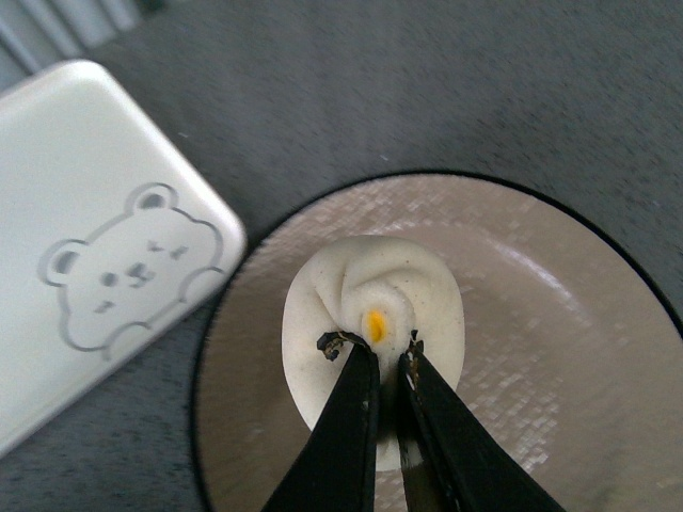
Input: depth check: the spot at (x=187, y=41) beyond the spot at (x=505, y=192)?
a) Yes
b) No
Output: a
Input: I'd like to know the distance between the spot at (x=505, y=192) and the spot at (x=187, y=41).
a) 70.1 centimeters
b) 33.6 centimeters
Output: b
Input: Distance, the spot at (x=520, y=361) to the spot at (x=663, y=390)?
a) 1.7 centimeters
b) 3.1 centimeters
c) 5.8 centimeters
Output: c
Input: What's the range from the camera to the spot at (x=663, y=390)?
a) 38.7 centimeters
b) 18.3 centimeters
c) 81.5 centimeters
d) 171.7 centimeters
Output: b
